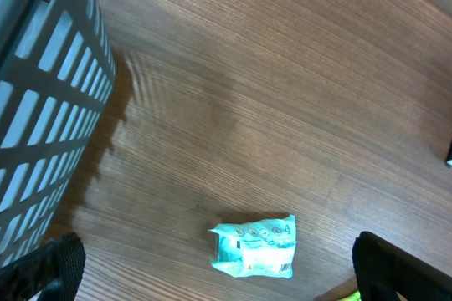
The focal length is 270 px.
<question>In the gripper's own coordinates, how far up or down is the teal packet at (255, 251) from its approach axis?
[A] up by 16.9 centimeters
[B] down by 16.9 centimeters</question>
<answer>[B] down by 16.9 centimeters</answer>
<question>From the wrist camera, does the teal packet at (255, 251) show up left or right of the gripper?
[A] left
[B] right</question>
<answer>[B] right</answer>
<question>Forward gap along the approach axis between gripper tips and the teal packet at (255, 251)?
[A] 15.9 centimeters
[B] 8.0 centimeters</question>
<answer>[A] 15.9 centimeters</answer>
